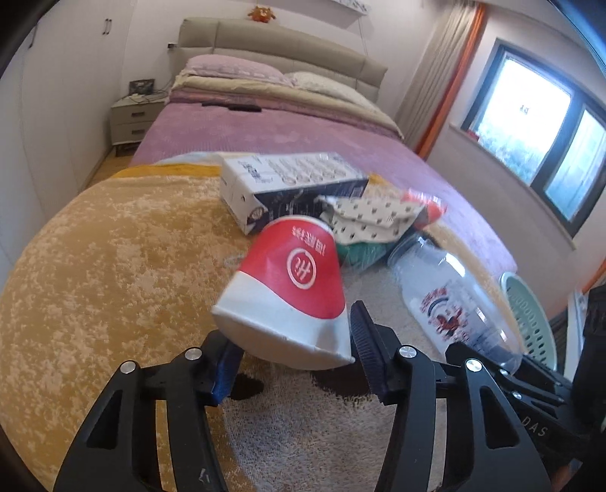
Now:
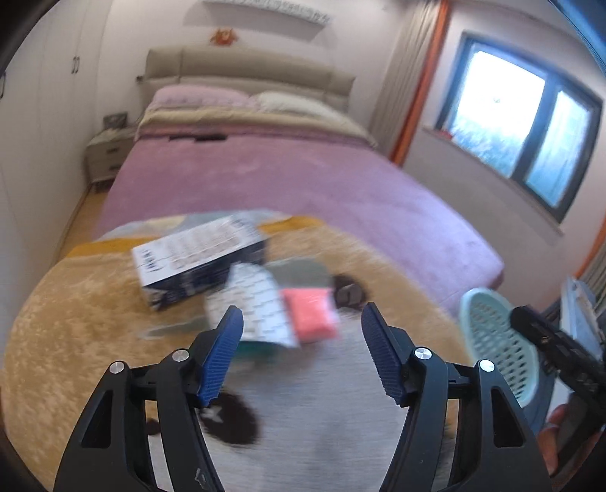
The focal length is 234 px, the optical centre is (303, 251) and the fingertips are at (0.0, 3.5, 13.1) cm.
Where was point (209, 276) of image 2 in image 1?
[309, 205]
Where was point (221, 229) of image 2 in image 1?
[322, 161]
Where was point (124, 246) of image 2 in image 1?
[191, 170]
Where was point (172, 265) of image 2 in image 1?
[281, 180]
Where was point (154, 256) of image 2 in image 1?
[255, 168]
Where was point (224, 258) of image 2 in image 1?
[332, 185]
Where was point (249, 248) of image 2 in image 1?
[353, 181]
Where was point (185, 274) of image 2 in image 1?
[298, 192]
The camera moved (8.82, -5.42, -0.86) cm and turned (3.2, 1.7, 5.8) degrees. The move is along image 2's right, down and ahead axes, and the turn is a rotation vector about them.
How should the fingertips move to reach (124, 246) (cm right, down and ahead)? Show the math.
In image 1: (191, 170)
Lens distortion: too large to triangulate
Depth by eye ≈ 22.6 cm
Right of the camera ≈ -22.1 cm
Down from the camera ≈ -0.6 cm
Offset = (right, down, depth) − fingertips = (-22.1, -0.6, 22.6) − (0.0, 3.5, 13.1) = (-22.1, -4.1, 9.5) cm
Would closing now pinch that exact spot? no
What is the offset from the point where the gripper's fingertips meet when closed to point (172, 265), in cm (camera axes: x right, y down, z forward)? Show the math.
In image 1: (281, 180)
Lens distortion: too large to triangulate
Depth by eye ≈ 18.2 cm
Right of the camera ≈ -11.5 cm
Down from the camera ≈ 1.3 cm
Offset = (right, down, depth) − fingertips = (-11.5, 1.3, 18.2) − (0.0, 3.5, 13.1) = (-11.5, -2.2, 5.1) cm
Would closing now pinch that exact spot? no
